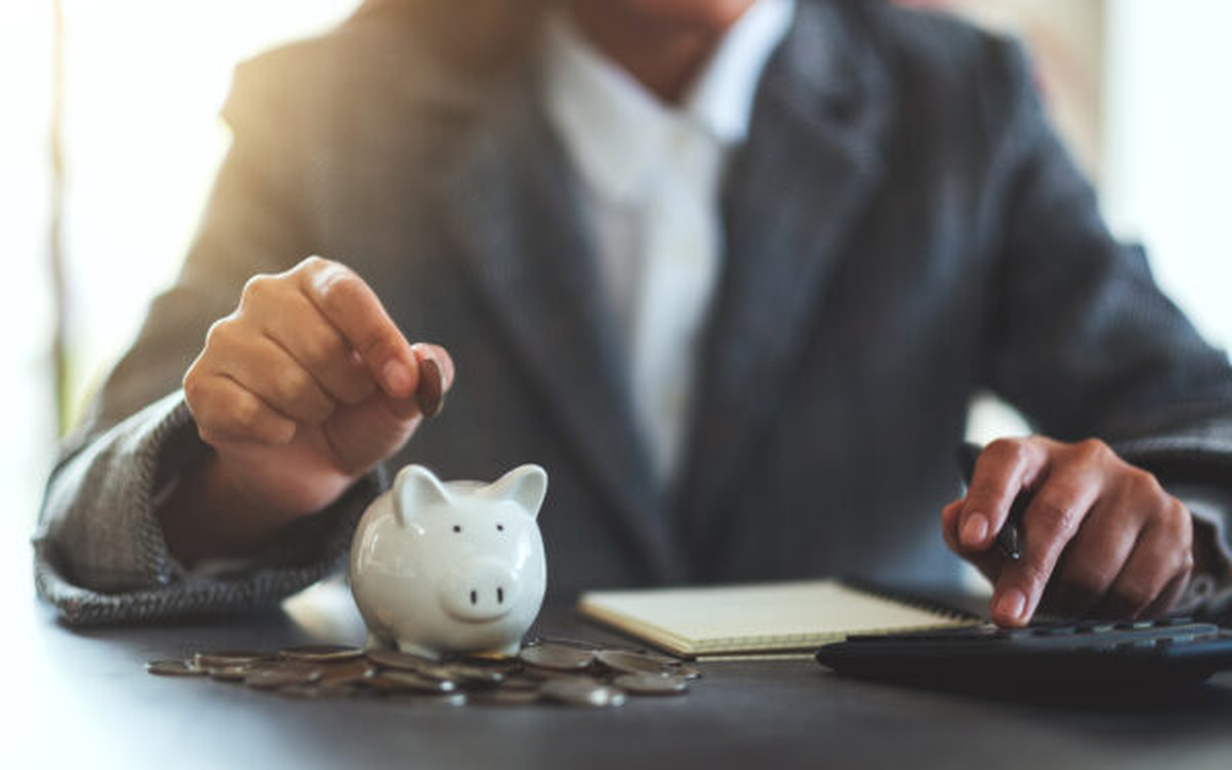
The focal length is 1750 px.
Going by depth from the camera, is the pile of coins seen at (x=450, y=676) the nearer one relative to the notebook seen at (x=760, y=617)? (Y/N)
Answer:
Y
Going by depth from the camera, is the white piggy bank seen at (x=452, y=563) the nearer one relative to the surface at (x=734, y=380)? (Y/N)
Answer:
Y
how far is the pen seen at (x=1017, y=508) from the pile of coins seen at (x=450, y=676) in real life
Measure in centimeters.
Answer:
It comes to 28.4 centimeters.
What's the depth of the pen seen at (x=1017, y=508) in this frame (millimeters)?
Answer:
About 807 millimeters.
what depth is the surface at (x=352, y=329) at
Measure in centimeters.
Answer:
Maybe 78.1 centimeters.
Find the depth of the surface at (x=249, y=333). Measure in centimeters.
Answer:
Around 80.6 centimeters.
